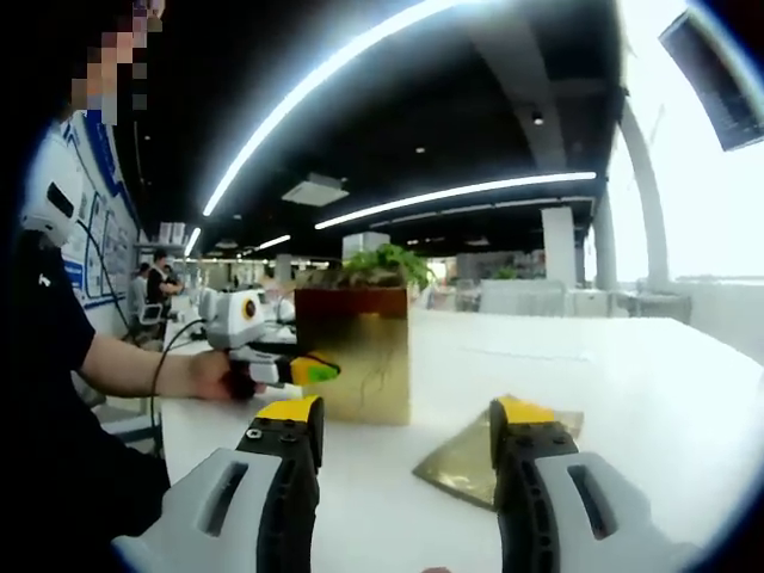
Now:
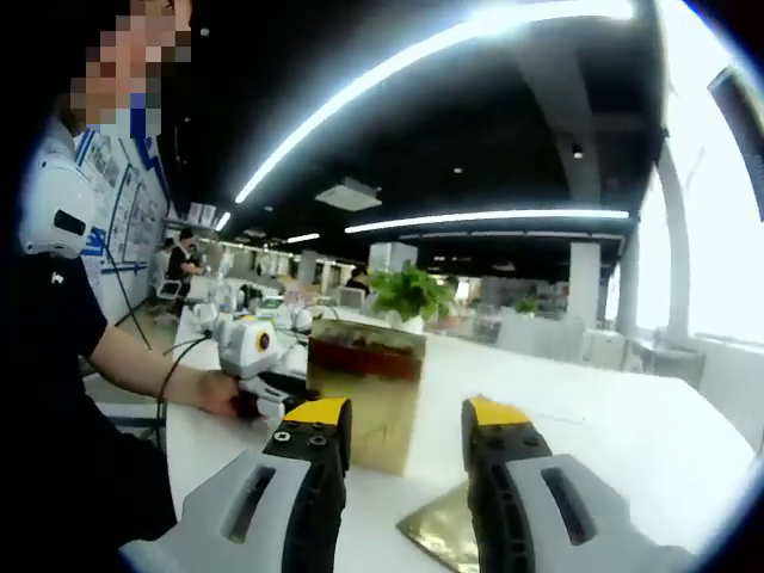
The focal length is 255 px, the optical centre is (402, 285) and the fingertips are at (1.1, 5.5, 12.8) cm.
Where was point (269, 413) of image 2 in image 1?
[262, 378]
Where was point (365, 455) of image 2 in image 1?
[362, 410]
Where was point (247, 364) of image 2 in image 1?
[235, 333]
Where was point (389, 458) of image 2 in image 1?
[390, 412]
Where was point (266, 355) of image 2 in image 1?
[253, 323]
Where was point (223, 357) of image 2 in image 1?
[211, 331]
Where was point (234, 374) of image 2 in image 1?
[223, 346]
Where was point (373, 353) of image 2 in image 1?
[361, 292]
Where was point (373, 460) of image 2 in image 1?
[371, 414]
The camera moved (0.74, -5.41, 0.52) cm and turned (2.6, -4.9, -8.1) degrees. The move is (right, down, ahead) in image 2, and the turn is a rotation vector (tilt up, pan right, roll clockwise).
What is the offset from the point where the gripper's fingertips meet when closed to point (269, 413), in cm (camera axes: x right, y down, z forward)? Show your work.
Match in image 1: (262, 378)
Lens distortion: too large to triangulate
Depth by eye ~ 22.6 cm
Right of the camera ~ -14.7 cm
Down from the camera ~ 14.1 cm
From the fingertips = (right, down, depth) - fingertips = (-14.7, 14.1, 22.6) - (1.1, 5.5, 12.8) = (-15.8, 8.6, 9.8) cm
Between the fingers? no
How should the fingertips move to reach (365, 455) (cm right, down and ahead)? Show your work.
Match in image 1: (362, 410)
Lens distortion: too large to triangulate
Depth by eye ~ 23.7 cm
Right of the camera ~ -4.1 cm
Down from the camera ~ 19.1 cm
From the fingertips = (right, down, depth) - fingertips = (-4.1, 19.1, 23.7) - (1.1, 5.5, 12.8) = (-5.2, 13.6, 10.9) cm
Between the fingers? no
